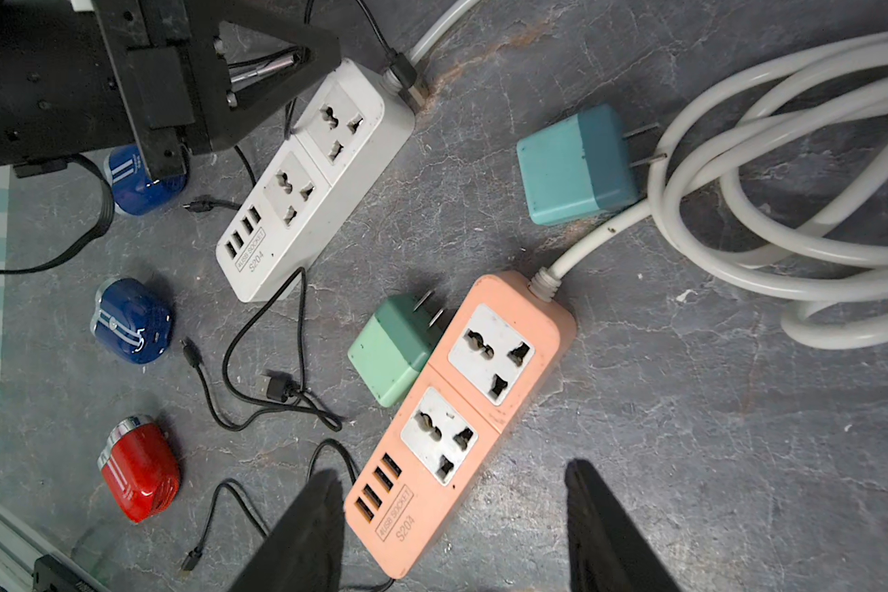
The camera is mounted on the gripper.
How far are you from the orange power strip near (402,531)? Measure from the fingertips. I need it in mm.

169 mm.

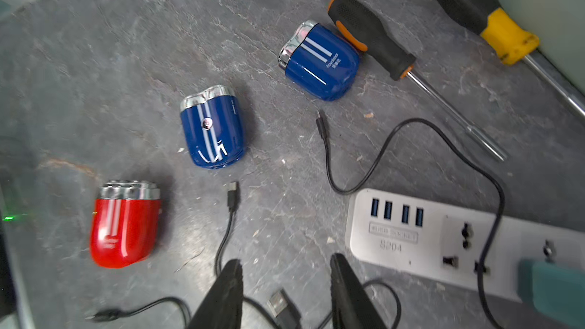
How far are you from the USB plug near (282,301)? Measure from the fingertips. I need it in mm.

132 mm.

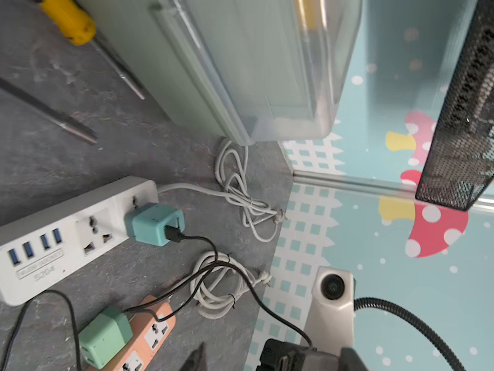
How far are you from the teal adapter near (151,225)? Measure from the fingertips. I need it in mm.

223 mm.

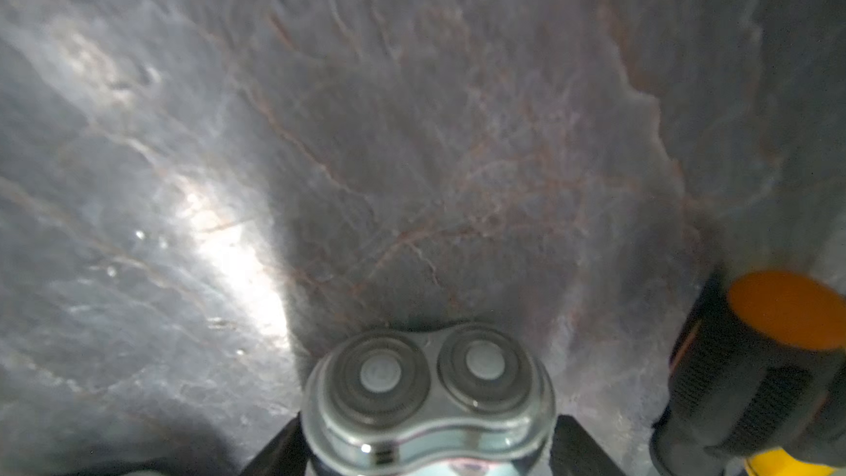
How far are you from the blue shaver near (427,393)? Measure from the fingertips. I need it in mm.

33 mm.

